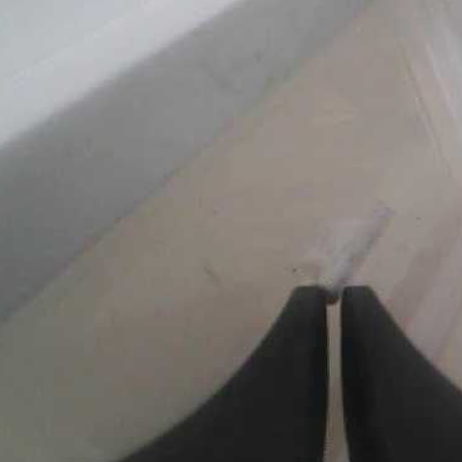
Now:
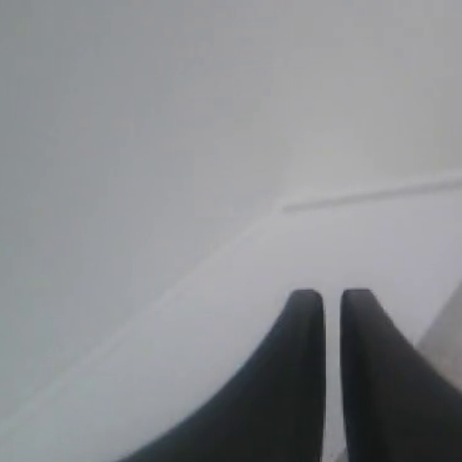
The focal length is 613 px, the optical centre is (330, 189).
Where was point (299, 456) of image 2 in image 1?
on the gripper
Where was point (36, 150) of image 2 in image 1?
out of view
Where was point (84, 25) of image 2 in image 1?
out of view
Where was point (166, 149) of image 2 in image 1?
out of view
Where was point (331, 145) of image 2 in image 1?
out of view
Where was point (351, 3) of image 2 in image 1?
out of view
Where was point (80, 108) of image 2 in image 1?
out of view
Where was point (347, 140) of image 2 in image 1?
out of view
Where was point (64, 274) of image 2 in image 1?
out of view
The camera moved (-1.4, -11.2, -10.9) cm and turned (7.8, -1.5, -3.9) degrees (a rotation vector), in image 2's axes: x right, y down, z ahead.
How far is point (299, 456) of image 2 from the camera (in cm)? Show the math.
In image 1: it moves with the camera, so can't triangulate
Depth ≈ 6.1 cm
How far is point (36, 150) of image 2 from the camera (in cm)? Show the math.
In image 1: out of view, so can't triangulate
Depth ≈ 38.8 cm
